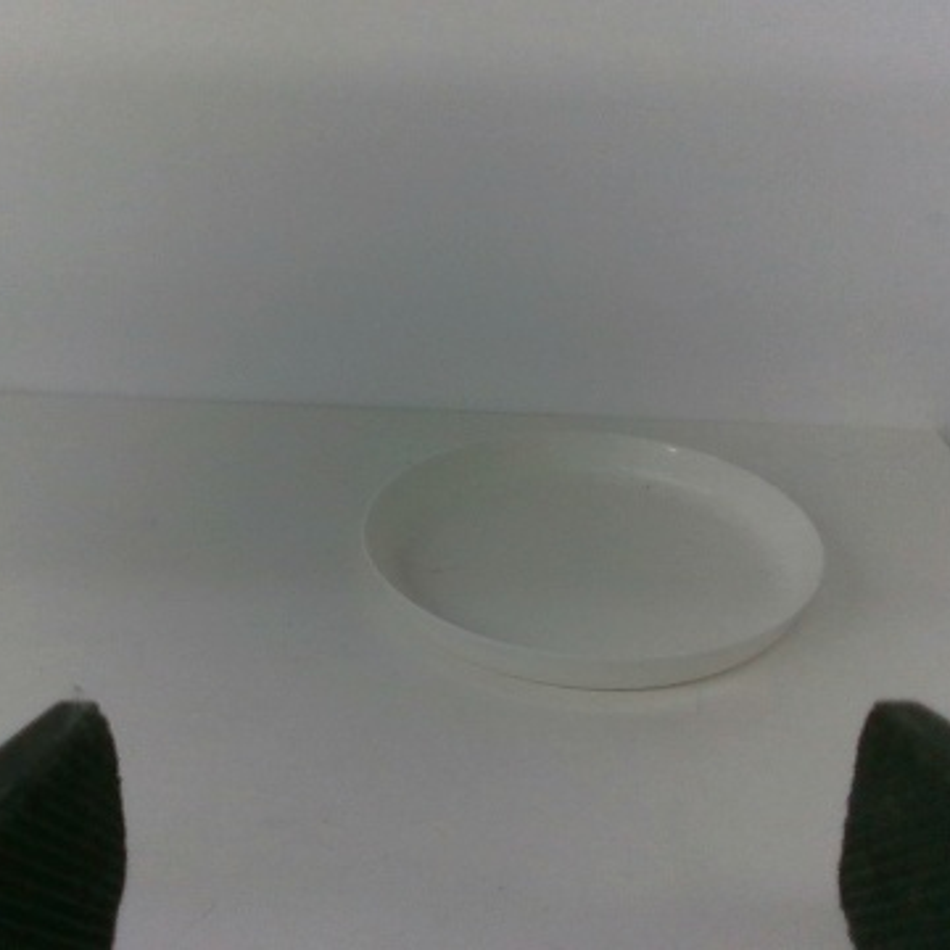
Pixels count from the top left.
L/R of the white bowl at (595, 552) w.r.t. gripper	Right
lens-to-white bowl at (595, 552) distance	0.507 meters
